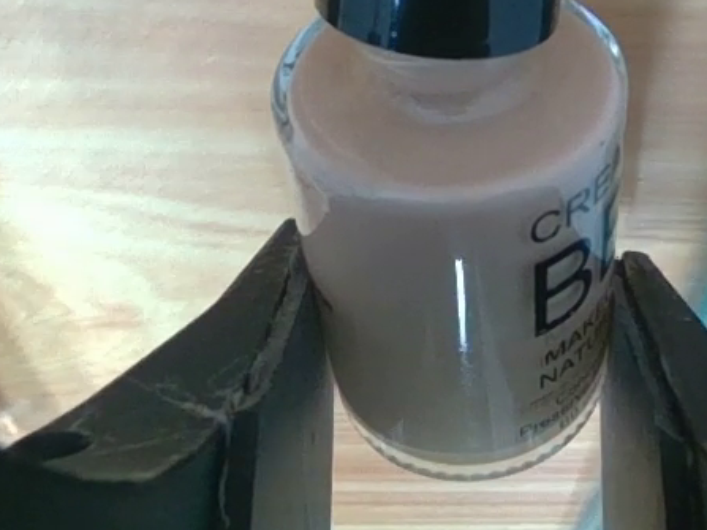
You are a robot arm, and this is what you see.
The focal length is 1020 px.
hey which is further back, the surface at (138, 106) or the surface at (427, 0)
Use a full sentence. For the surface at (138, 106) versus the surface at (427, 0), the deeper object is the surface at (138, 106).
Verify: the surface at (527, 380) has smaller depth from the camera than the surface at (257, 56). Yes
Find the depth of the surface at (81, 318). Answer in a sentence. The camera's distance to the surface at (81, 318) comes out to 0.179 meters.
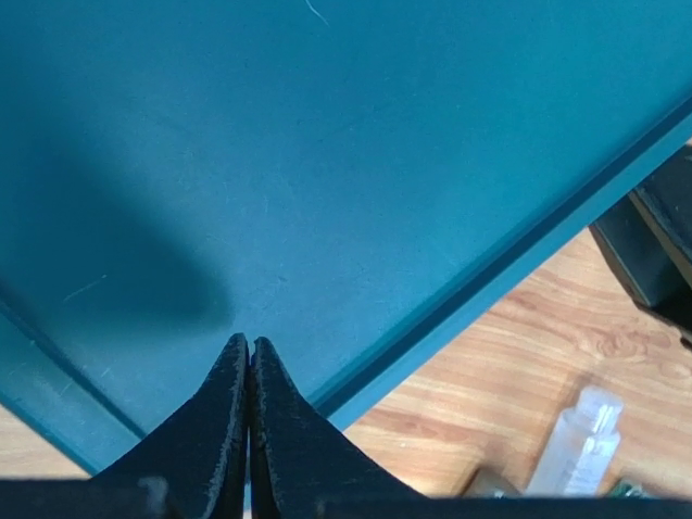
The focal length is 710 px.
hey which is further back, the surface at (377, 141) or the surface at (678, 451)
Use a full sentence. For the surface at (377, 141) versus the surface at (678, 451), the deeper object is the surface at (678, 451).
Verify: the surface at (469, 207) has smaller depth from the camera than the surface at (282, 225). No
Find the depth of the surface at (674, 203). Answer in a sentence. The camera's distance to the surface at (674, 203) comes out to 0.233 meters.
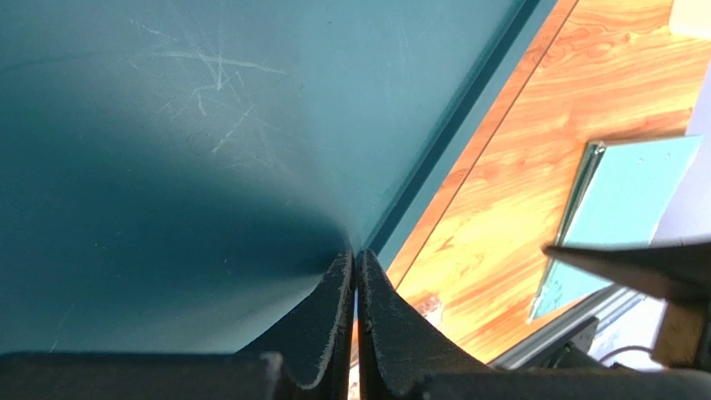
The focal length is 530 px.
hey which is further back, the surface at (604, 99) or the surface at (74, 238)
Use a full sentence. For the surface at (604, 99) versus the surface at (74, 238), the deeper object is the surface at (604, 99).
Verify: the surface at (503, 306) has smaller depth from the camera than the surface at (687, 154). Yes
Find the depth of the surface at (656, 65). Answer in a sentence. The camera's distance to the surface at (656, 65) comes out to 0.612 meters.
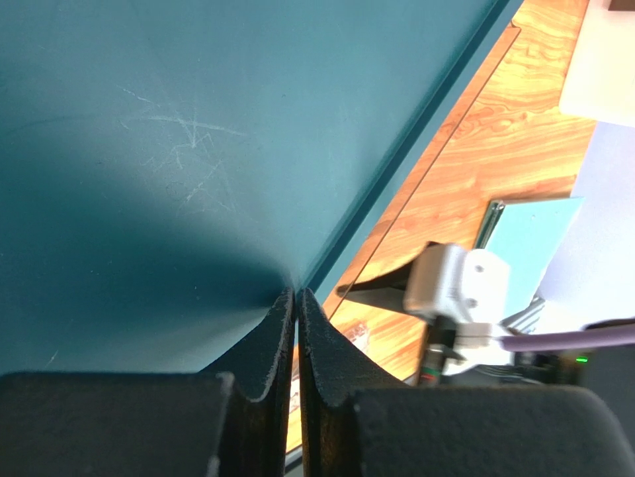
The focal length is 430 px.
hey which is further back, the surface at (569, 383) or the surface at (476, 112)
Use a full sentence. For the surface at (569, 383) versus the surface at (476, 112), the deeper object is the surface at (476, 112).
Verify: the surface at (88, 260) has smaller depth from the camera than the surface at (295, 177). Yes
Find the depth of the surface at (442, 342). Answer in a sentence. The camera's distance to the surface at (442, 342) comes out to 0.257 meters.
